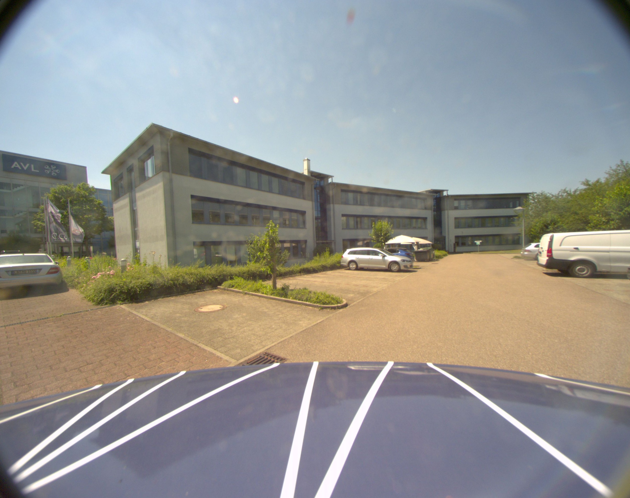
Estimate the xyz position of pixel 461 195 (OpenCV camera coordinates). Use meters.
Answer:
(24.76, -9.50, 37.78)

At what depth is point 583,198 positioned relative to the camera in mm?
22556

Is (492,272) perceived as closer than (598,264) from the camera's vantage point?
No

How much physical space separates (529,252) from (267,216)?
22.2 meters

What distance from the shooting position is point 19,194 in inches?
1229

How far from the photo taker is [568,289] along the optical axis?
751cm

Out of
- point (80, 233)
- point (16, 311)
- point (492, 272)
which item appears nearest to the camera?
point (16, 311)

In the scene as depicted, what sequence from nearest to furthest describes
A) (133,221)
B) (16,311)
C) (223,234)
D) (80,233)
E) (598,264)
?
1. (16,311)
2. (598,264)
3. (223,234)
4. (133,221)
5. (80,233)

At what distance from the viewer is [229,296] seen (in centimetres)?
771

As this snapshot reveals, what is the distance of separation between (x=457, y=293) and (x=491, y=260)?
18.1m

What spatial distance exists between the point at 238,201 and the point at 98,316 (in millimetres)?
13769

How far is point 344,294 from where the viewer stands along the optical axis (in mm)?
7858

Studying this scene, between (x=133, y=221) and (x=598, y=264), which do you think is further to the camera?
(x=133, y=221)

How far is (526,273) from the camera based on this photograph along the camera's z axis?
1143cm

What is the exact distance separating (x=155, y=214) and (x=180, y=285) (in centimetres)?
1023

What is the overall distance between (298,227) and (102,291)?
18676 mm

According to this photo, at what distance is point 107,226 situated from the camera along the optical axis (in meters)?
30.0

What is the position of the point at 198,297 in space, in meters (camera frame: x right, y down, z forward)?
(-4.02, 1.56, 7.55)

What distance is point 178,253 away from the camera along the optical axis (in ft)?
47.4

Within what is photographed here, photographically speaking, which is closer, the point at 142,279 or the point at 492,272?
the point at 142,279

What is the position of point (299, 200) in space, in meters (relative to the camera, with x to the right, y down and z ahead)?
(-1.85, -5.48, 23.81)

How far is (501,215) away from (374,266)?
38970 millimetres

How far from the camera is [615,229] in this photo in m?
9.83
